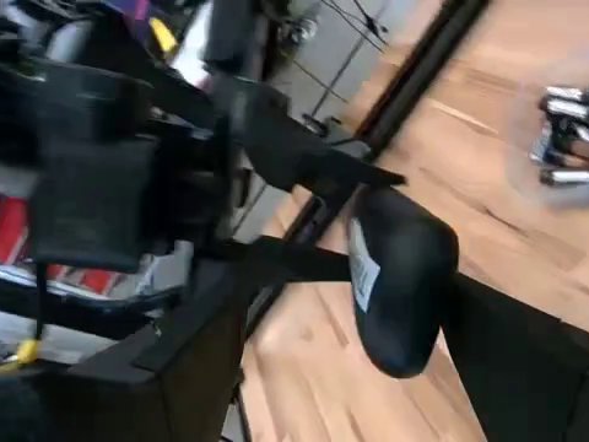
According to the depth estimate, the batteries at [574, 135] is 361mm from the camera.
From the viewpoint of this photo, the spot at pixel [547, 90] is 397mm away.
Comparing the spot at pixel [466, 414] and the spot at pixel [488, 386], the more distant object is the spot at pixel [466, 414].
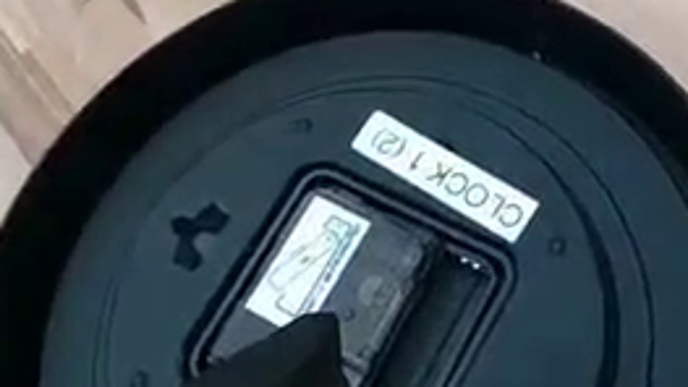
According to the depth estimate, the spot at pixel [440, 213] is 210mm from the camera.
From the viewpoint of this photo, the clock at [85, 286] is 233mm away.
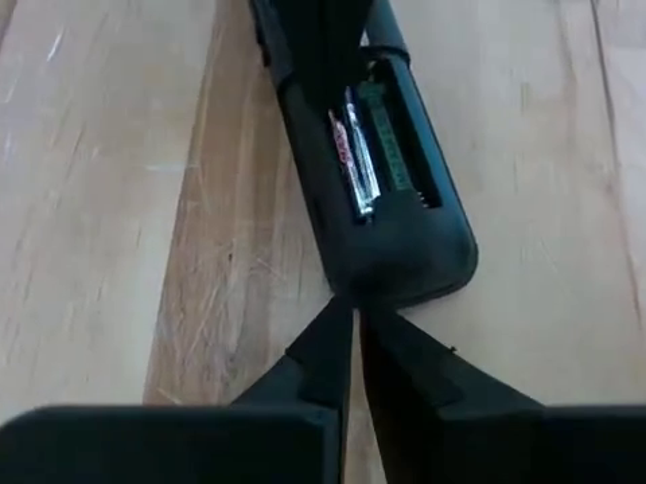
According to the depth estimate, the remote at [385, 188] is 120mm from the camera.
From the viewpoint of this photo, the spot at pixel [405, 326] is 88mm away.
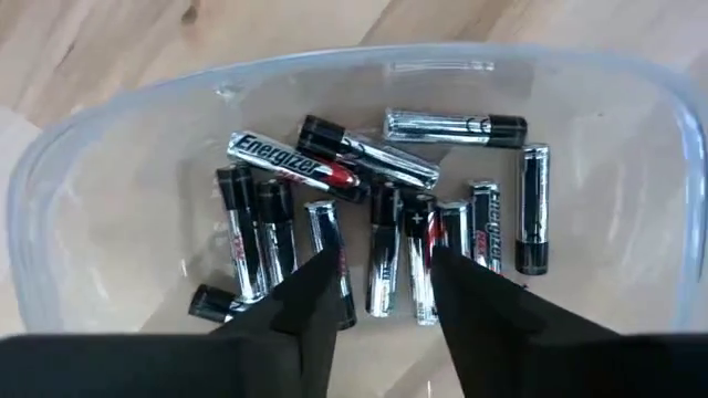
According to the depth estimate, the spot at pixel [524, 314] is 64mm from the camera.
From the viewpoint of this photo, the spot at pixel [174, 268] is 137mm away.
